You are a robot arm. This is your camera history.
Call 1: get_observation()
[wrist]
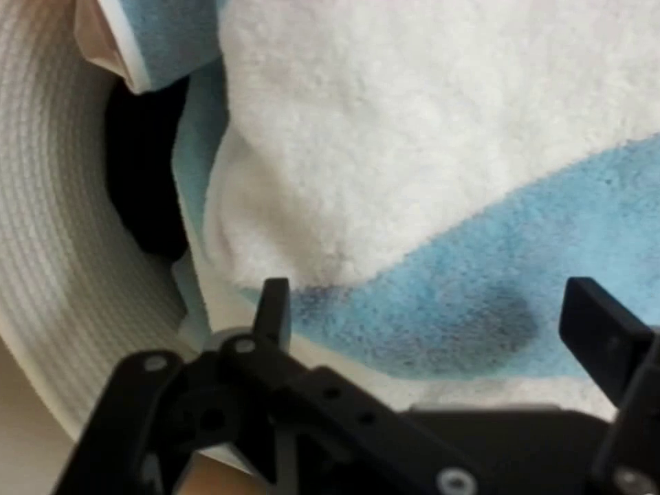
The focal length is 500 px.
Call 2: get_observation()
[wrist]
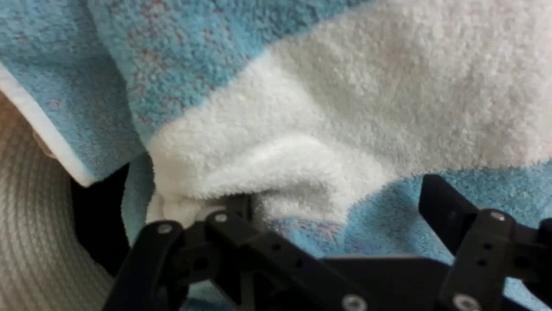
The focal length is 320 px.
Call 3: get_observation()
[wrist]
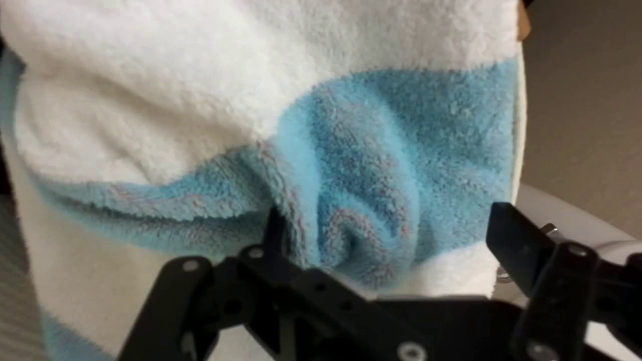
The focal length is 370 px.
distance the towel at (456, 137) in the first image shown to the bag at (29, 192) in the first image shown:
0.248 meters
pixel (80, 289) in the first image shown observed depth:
0.323 meters
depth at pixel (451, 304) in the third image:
0.094 meters
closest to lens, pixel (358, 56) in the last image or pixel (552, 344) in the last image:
pixel (552, 344) in the last image
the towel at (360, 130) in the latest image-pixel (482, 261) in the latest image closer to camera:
the towel at (360, 130) in the latest image
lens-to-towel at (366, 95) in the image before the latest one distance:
0.127 meters
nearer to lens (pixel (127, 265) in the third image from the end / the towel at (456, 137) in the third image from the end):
the towel at (456, 137) in the third image from the end
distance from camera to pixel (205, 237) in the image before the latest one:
0.112 meters
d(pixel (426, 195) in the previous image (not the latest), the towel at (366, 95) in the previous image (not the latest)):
0.063 meters
